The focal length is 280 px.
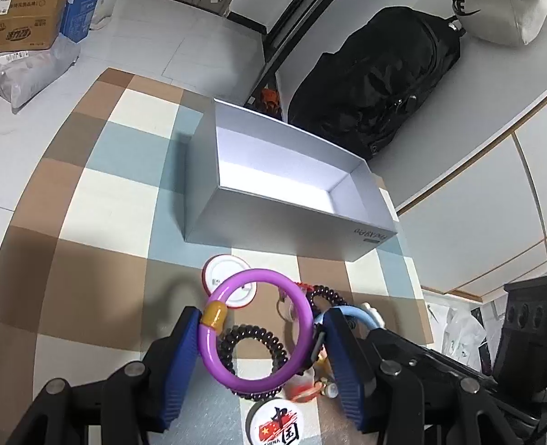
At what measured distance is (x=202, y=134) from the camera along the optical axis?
0.689ft

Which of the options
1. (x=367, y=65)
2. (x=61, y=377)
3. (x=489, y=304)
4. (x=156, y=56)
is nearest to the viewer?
(x=61, y=377)

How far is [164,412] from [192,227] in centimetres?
13.9

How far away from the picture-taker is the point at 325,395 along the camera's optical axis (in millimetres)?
185

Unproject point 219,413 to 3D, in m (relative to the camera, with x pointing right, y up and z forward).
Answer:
(-0.032, -0.116, 0.141)

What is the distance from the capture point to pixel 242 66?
1.45m

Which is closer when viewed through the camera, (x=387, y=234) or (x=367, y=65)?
(x=387, y=234)

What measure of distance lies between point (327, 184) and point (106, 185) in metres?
0.24

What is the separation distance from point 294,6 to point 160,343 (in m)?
2.31

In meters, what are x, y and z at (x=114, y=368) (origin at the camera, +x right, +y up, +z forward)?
(-0.089, -0.080, 0.124)

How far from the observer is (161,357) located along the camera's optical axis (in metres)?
0.08

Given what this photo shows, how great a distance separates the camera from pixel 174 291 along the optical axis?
172 millimetres

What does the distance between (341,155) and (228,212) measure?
0.16 metres

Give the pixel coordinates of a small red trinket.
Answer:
[301,392]

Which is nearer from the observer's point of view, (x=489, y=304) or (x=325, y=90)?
(x=325, y=90)

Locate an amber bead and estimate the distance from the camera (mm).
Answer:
[214,316], 107 mm

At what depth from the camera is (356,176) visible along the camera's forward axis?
0.31 metres

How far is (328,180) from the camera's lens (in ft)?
1.05

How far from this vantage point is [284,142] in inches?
10.29
